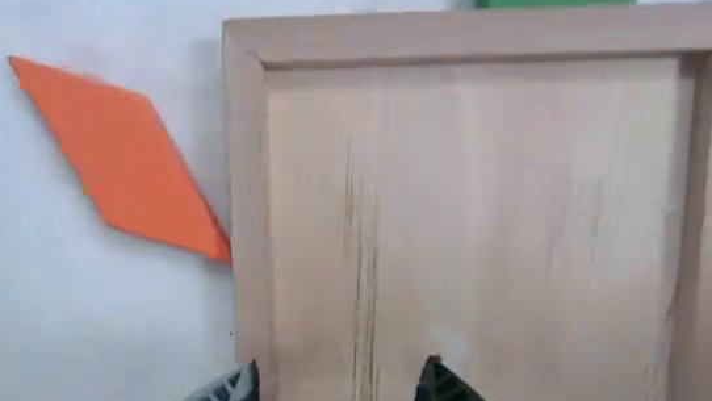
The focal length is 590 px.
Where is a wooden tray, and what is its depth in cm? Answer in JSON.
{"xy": [472, 187], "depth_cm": 15.4}
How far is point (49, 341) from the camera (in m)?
0.173
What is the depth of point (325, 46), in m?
0.147
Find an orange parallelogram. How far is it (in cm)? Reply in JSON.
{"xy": [113, 137], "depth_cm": 16.0}
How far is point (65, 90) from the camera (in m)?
0.158
